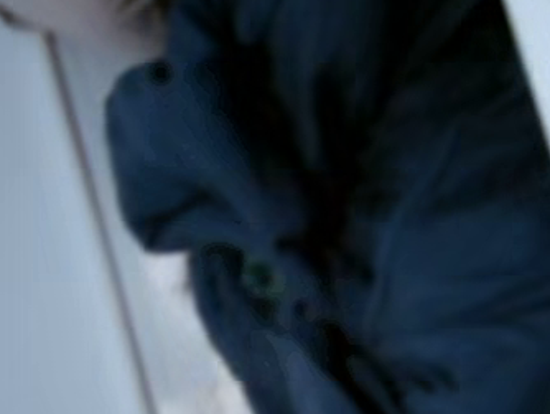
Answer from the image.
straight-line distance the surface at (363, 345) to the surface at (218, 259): 0.394 m
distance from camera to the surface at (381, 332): 0.506 m
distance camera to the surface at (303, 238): 0.526 m
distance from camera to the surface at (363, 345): 0.560 m
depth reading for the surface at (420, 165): 0.428 m
